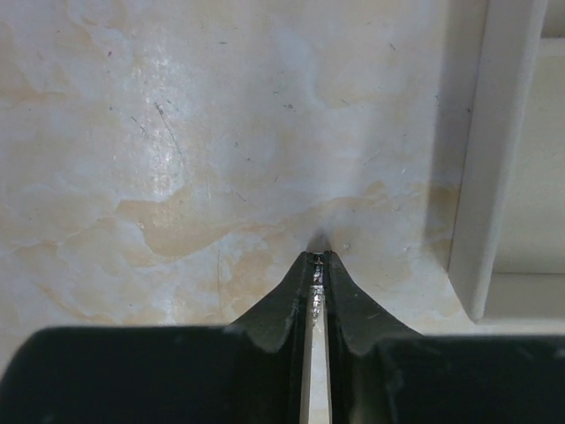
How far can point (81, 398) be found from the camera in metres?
0.032

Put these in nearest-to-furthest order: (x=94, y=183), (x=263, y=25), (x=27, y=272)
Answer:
1. (x=263, y=25)
2. (x=94, y=183)
3. (x=27, y=272)

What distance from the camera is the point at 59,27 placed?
128mm

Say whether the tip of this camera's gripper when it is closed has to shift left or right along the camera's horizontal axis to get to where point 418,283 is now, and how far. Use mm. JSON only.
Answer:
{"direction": "right", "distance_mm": 41}

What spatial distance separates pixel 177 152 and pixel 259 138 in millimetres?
30

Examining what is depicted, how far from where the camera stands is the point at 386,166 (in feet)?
0.438

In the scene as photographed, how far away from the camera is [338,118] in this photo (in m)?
0.129

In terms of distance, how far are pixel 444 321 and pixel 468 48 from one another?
10.8 centimetres

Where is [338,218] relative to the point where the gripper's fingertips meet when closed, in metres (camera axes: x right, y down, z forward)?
(0.007, -0.017, -0.005)

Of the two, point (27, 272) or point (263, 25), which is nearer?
point (263, 25)

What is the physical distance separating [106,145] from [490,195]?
131mm

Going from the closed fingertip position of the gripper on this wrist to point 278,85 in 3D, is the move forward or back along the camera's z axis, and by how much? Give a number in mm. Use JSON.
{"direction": "back", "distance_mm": 22}

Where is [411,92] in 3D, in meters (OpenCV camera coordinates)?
(0.043, -0.040, 0.122)

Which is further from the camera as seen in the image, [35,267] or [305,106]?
[35,267]

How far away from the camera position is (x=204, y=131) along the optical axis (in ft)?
0.447

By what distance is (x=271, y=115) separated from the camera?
0.131m

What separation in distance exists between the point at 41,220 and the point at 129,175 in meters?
0.044

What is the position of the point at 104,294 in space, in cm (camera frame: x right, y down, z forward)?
(-7.6, 3.5, 17.1)

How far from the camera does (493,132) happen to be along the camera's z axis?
0.344 ft

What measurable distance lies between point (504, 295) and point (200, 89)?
0.424 feet

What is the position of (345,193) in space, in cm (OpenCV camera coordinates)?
(2.4, -0.7, 13.9)

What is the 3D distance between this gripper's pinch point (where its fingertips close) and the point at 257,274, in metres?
0.026

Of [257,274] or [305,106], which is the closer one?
[305,106]

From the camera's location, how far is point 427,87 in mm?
121

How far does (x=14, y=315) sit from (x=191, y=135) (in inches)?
4.81

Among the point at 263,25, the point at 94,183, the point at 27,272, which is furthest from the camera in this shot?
the point at 27,272

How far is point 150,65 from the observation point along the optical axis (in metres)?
0.130
